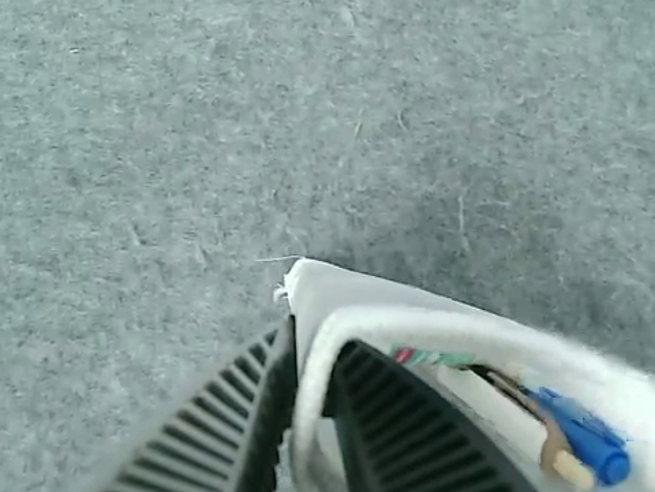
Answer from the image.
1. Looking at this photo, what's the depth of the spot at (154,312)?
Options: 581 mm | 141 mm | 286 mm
286 mm
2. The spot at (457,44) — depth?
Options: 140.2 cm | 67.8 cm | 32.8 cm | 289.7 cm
32.8 cm
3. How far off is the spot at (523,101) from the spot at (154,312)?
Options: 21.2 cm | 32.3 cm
21.2 cm
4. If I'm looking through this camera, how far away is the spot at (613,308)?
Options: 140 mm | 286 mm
286 mm
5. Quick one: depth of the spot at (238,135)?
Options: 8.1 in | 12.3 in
12.3 in
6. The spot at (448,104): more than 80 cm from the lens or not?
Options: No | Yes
No
